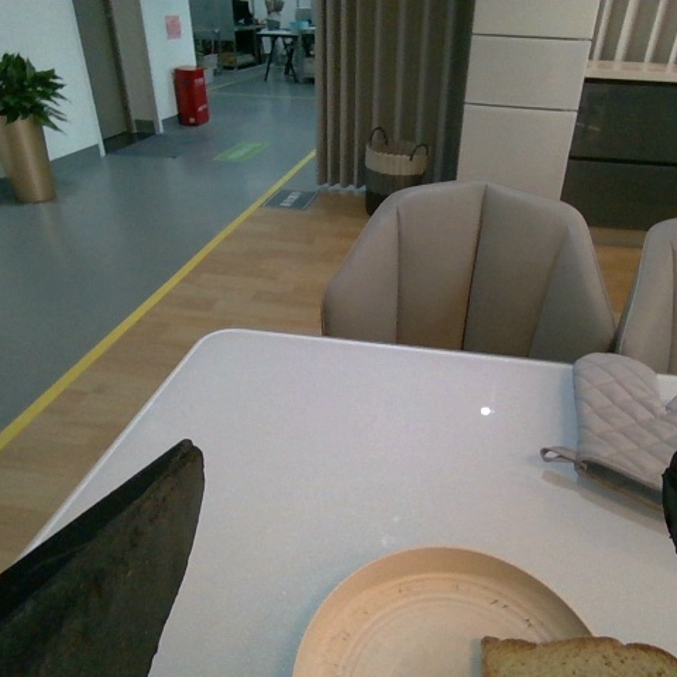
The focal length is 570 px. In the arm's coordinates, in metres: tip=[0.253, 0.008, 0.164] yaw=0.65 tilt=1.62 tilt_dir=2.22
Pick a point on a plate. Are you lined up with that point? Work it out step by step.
Plate: pixel (422, 614)
Going straight down, the gripper lands: below the picture
Offset right in the picture ≈ 0.036 m
Offset up in the picture ≈ 0.213 m
Picture right, in the arm's axes = (cos(yaw), sin(yaw)) = (cos(0.65), sin(0.65)) = (0.796, 0.605)
Picture up, in the arm's axes = (-sin(yaw), cos(yaw)) = (-0.605, 0.796)
Move = offset right * picture right + offset up * picture up = 0.036 * (0.796, 0.605) + 0.213 * (-0.605, 0.796) = (-0.100, 0.191) m
New position = tip + move = (0.253, 0.008) + (-0.100, 0.191) = (0.153, 0.199) m
Length of the move = sqrt((-0.100)^2 + 0.191^2) = 0.216 m
Lined up (within 0.02 m)? 0.216 >= 0.02, so no
